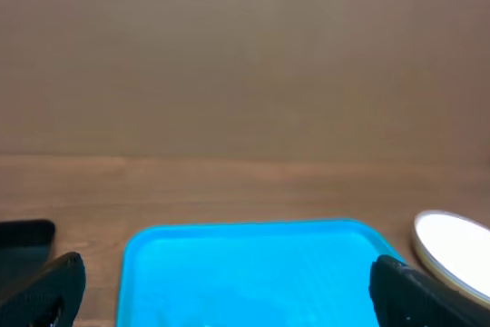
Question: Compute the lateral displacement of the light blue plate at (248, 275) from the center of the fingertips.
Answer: right 28 millimetres

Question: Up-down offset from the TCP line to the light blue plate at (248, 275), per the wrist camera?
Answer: down 245 millimetres

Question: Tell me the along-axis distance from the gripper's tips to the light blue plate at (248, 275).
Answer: ~228 millimetres

